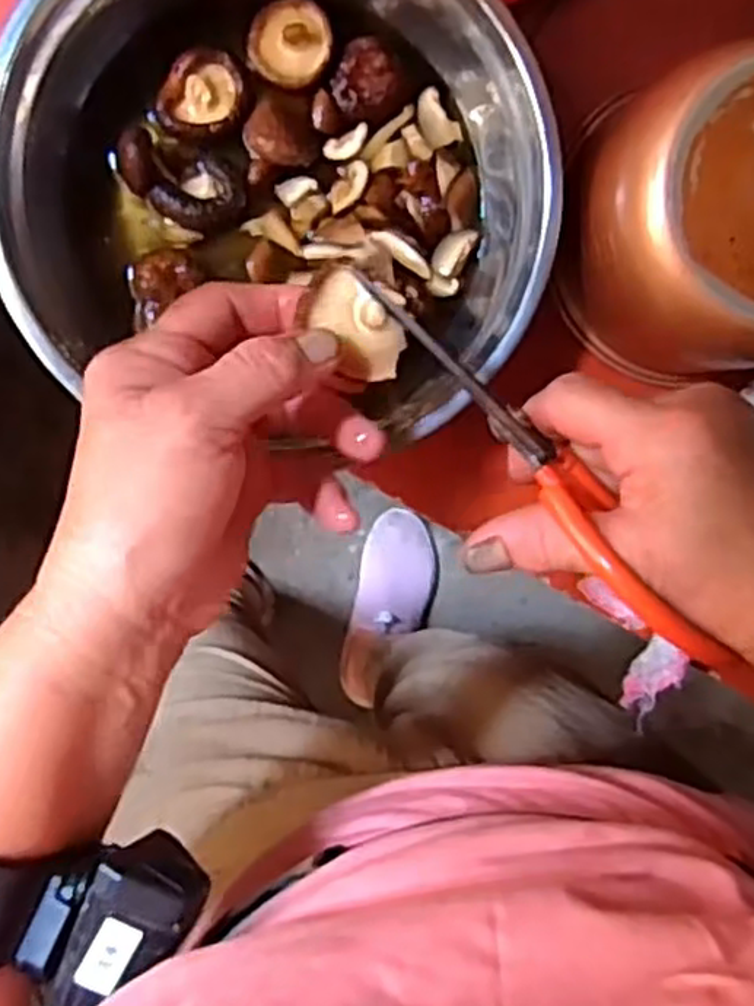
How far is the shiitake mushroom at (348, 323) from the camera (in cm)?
33.2
